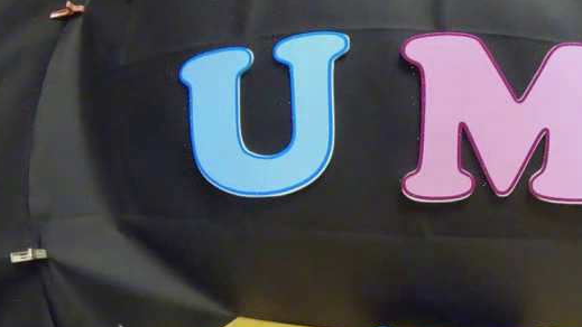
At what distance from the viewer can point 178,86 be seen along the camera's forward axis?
0.704 metres

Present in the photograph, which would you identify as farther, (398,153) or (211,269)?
(211,269)

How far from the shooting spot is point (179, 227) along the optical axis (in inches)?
29.13

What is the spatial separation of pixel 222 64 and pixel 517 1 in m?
0.527

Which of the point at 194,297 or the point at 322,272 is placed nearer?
the point at 322,272

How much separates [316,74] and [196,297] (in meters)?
0.613

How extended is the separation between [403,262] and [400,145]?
23.3 centimetres

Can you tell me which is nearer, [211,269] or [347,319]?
[347,319]

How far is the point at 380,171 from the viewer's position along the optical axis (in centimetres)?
56.8

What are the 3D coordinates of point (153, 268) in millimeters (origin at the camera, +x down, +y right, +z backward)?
(253, -346, -788)

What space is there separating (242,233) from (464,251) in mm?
417

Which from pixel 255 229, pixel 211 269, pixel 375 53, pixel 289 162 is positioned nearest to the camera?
pixel 375 53

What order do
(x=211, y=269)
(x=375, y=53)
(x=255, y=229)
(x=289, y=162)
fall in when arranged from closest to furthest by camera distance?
(x=375, y=53)
(x=289, y=162)
(x=255, y=229)
(x=211, y=269)

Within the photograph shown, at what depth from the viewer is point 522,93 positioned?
46.7 cm

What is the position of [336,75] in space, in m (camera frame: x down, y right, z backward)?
(-0.167, 0.067, -0.583)

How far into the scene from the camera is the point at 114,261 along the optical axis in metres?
0.774

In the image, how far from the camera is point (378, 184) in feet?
1.878

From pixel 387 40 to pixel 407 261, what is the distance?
1.413ft

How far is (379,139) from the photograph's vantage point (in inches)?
22.18

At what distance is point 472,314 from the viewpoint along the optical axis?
535mm

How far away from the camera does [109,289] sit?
0.756 metres

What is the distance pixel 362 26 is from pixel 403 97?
0.161 meters

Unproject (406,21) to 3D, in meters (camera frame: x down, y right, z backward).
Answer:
(-0.274, 0.166, -0.536)
